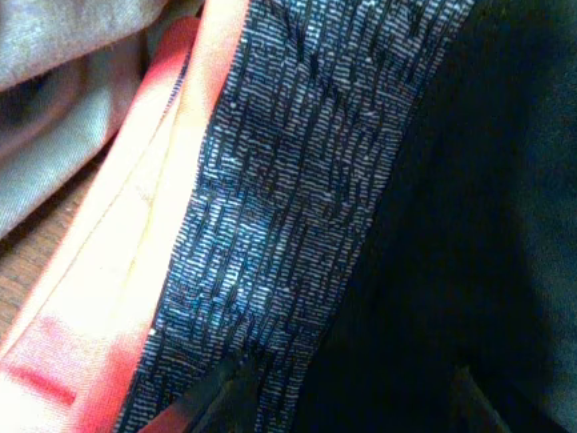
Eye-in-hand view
With point 17,0 set to zero depth, point 459,317 sits at 48 millimetres.
The range from the camera to point 389,360 is 111 millimetres.
The estimated distance from point 531,359 to point 389,360 is 43 millimetres.
From the lens, point 4,415 is about 97 millimetres away.
From the viewpoint of this photo, point 531,359 is 115 millimetres away.
